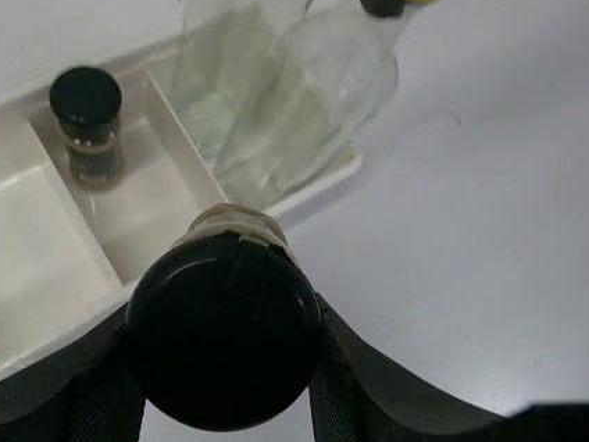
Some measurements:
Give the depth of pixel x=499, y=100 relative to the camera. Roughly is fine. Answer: 53 centimetres or so.
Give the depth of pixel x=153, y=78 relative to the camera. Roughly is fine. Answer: 37 centimetres or so.
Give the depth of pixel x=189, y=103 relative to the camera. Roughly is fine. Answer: 43 centimetres or so.
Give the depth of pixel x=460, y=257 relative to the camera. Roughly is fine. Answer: 47 centimetres or so.
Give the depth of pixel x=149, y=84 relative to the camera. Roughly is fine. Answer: 37 centimetres or so.
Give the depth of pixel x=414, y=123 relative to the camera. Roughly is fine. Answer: 50 centimetres or so.
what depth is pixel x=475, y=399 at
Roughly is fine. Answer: Maybe 44 centimetres.
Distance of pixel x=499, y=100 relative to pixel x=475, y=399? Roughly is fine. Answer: 27 centimetres
